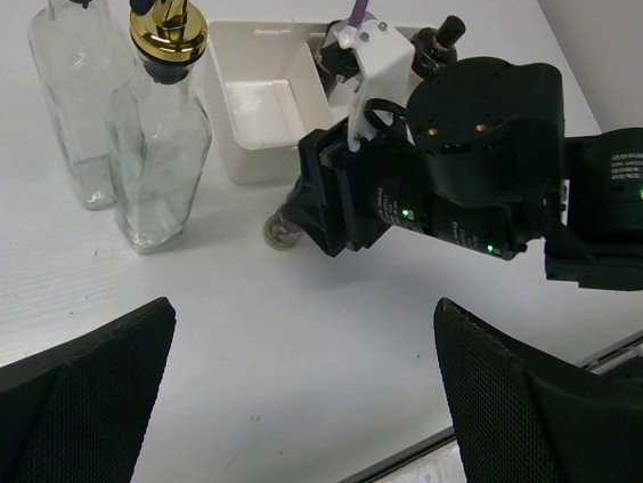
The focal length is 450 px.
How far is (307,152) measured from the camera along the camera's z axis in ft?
0.992

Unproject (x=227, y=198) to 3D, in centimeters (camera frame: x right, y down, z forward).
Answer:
(-9.9, -4.5, 47.2)

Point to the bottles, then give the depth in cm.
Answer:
(78, 102), 27.6 cm

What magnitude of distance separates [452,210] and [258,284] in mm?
240

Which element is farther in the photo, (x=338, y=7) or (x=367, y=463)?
(x=338, y=7)

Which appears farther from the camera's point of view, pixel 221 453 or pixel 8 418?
pixel 221 453

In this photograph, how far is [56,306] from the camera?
1.247 feet

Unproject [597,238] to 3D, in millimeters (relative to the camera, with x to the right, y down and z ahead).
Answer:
(146, -2, 236)

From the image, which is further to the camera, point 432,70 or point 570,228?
point 432,70

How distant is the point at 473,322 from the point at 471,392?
0.018 metres

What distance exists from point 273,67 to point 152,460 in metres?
0.420

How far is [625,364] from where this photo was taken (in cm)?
59.7

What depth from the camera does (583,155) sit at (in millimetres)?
254

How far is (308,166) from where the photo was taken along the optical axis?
316 mm

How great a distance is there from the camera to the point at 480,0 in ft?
2.499

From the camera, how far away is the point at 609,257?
0.750 ft

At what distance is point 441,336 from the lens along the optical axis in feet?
0.445

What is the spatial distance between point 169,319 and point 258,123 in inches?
15.89
